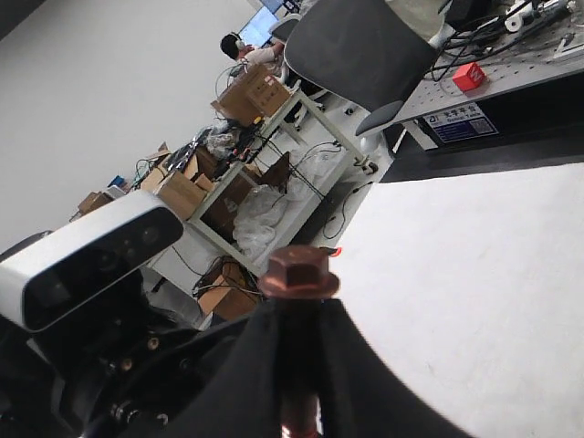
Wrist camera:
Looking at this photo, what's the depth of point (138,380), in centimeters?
21.6 centimeters.
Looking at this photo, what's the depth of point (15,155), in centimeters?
350.8 centimeters.
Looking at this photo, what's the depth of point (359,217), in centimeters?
82.6 centimeters.
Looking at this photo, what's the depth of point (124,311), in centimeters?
23.1 centimeters.
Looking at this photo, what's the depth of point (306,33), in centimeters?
144.2 centimeters.
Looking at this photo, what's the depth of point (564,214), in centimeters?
49.3 centimeters.
